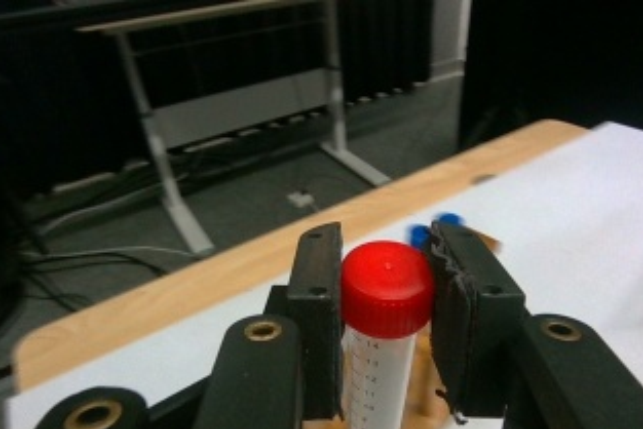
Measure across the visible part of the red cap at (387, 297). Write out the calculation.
Physical size ≈ 2.1 cm
Edges: (387, 241), (387, 337)
Apparent size = 337 - 241 = 96 px
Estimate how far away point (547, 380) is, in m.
0.06
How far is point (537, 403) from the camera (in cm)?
6.5
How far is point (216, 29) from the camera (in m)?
1.78
